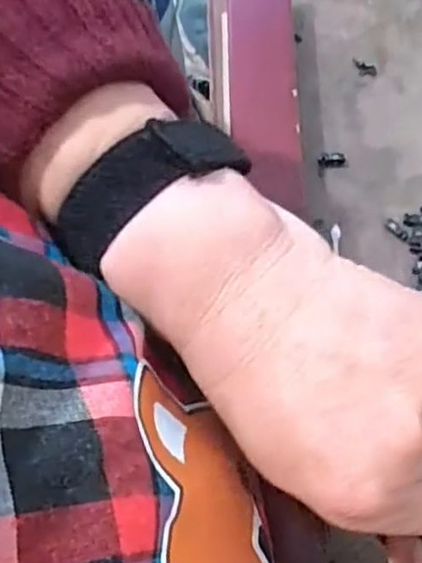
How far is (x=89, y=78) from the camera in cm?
21.4

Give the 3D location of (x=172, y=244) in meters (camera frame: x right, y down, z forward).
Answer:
(-0.011, -0.011, 0.204)

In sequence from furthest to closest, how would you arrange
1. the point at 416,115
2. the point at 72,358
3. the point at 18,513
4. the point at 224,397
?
the point at 416,115 → the point at 224,397 → the point at 72,358 → the point at 18,513

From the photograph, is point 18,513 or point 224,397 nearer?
point 18,513

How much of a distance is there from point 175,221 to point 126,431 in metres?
0.066

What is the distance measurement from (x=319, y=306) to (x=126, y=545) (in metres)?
0.088

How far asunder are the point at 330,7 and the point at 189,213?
287mm

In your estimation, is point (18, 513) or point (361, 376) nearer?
point (18, 513)

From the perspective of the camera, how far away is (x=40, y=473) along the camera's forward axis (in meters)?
0.156

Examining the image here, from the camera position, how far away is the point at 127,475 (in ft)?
0.547

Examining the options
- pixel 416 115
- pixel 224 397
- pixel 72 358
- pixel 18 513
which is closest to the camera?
pixel 18 513

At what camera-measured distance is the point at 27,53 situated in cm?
20.7

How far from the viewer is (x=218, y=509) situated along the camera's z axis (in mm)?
200

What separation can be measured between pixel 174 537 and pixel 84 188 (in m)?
0.109

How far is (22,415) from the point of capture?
0.164 m

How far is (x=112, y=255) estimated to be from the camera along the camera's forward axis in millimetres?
209

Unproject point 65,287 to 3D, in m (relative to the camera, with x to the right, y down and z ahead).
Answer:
(-0.039, 0.003, 0.188)

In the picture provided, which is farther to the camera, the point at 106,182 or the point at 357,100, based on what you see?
the point at 357,100

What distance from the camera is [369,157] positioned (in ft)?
1.239

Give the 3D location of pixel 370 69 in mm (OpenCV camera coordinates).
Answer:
(100, -130, 402)

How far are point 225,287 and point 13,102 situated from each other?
82 mm

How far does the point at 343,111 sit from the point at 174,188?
0.221 m

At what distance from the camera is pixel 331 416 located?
0.607 ft
